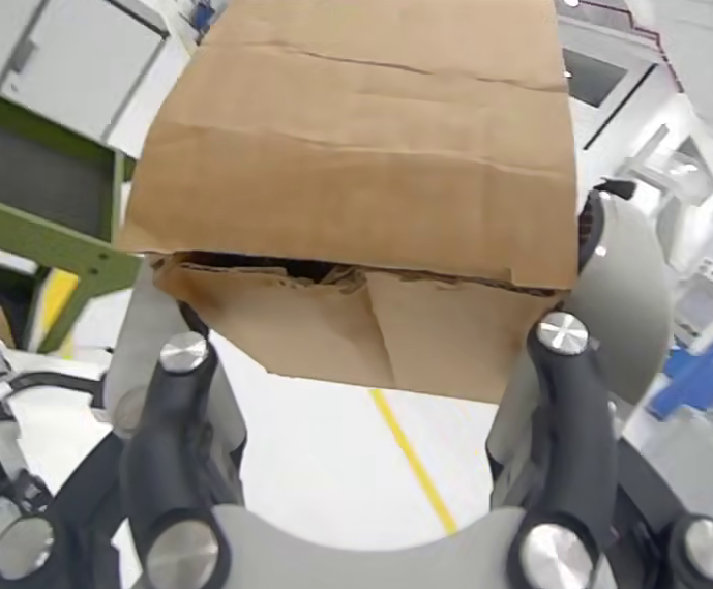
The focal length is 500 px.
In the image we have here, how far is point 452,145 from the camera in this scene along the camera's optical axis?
8.0 cm

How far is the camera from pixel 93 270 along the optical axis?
648 millimetres

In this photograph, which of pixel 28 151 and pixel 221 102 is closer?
pixel 221 102

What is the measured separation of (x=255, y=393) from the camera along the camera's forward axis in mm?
1985

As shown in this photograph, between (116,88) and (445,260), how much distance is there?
6.011 feet

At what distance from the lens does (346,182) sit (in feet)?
0.266

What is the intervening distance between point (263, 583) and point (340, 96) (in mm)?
75

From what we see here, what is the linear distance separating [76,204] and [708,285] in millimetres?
7402

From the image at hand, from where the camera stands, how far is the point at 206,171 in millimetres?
87

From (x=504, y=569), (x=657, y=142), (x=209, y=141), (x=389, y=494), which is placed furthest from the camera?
(x=657, y=142)

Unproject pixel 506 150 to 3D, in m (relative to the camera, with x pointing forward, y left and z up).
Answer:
(0.078, -0.024, 0.024)

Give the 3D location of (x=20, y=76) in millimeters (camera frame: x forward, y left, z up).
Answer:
(1476, 1037, 663)

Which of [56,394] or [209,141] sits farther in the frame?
[56,394]

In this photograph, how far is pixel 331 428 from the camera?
2088mm

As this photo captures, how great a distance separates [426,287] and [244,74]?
5.7 cm

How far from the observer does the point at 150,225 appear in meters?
0.086

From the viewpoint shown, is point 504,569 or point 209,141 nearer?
point 504,569

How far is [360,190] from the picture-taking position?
0.263ft

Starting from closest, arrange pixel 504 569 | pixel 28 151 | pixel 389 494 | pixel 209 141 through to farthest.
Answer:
pixel 504 569
pixel 209 141
pixel 28 151
pixel 389 494

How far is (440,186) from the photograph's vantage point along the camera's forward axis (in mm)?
78

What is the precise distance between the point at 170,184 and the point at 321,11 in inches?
2.06

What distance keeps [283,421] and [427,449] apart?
73.9 cm

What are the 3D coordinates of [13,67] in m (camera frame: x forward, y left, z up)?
(1.465, 1.053, 0.685)
